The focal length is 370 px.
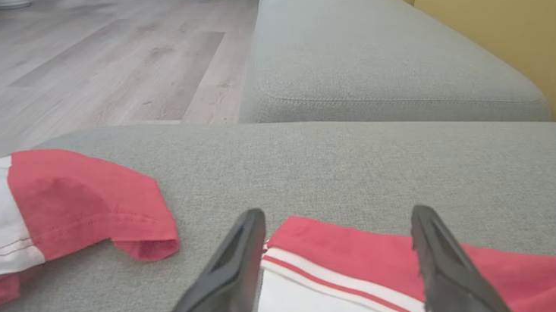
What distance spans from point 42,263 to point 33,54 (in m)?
2.039

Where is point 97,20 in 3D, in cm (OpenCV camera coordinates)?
(-114.3, -86.4, 262.5)

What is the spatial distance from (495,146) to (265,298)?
0.297 metres

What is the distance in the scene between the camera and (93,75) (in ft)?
5.608

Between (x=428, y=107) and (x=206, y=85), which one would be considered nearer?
(x=428, y=107)

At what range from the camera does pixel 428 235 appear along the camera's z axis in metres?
0.086

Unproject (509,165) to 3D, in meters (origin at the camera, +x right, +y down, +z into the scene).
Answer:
(0.220, 0.008, 0.324)

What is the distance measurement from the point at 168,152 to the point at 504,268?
0.313m

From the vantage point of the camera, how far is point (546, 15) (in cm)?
69.1

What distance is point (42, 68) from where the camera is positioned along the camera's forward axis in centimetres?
178.2

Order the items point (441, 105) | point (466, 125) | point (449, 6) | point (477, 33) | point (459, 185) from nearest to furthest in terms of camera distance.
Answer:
point (459, 185) → point (466, 125) → point (441, 105) → point (477, 33) → point (449, 6)

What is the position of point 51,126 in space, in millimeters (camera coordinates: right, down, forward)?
(-709, -91, 1290)

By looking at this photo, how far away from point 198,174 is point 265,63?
0.432 m

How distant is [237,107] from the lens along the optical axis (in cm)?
141.3

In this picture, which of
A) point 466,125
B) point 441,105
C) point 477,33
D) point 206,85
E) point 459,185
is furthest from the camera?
point 206,85

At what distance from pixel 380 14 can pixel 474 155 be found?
0.810m

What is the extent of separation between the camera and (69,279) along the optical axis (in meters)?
0.243

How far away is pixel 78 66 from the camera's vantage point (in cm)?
181.2

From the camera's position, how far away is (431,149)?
36.1 cm

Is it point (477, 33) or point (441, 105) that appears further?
point (477, 33)

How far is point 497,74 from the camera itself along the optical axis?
2.186 feet

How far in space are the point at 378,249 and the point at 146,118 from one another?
1.225 m
